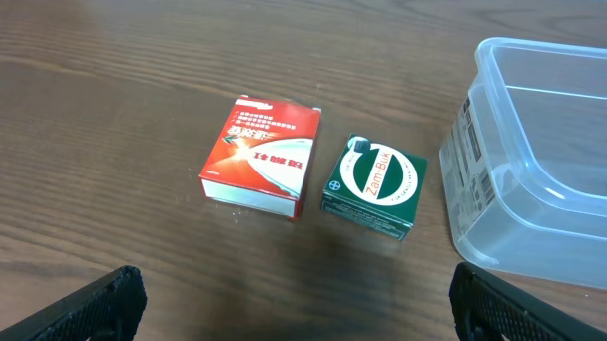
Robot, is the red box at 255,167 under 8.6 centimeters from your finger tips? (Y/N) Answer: N.
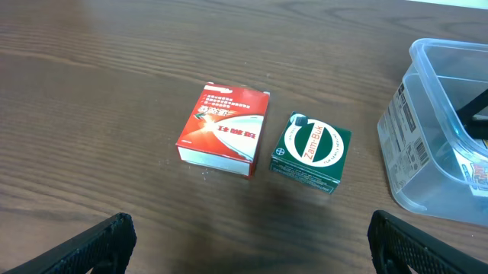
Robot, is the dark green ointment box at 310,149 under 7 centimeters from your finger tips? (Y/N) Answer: N.
